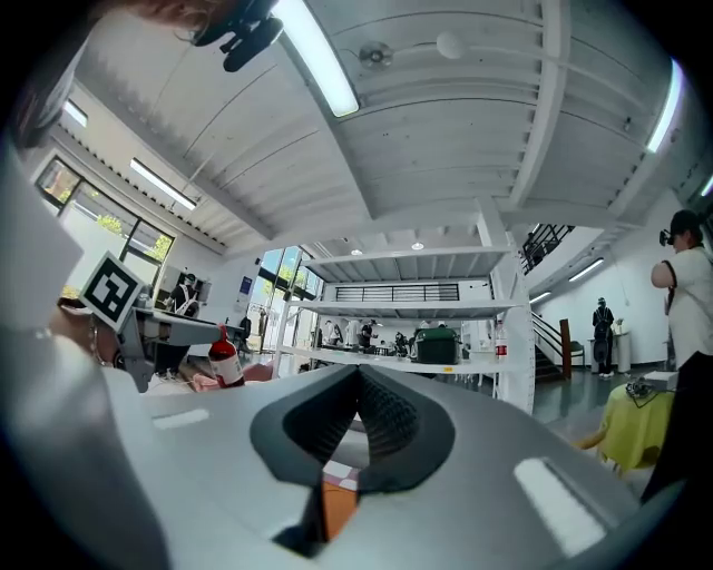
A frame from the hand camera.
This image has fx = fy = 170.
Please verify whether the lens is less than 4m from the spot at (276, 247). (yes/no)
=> Yes
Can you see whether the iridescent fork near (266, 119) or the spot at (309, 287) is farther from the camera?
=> Not in this picture
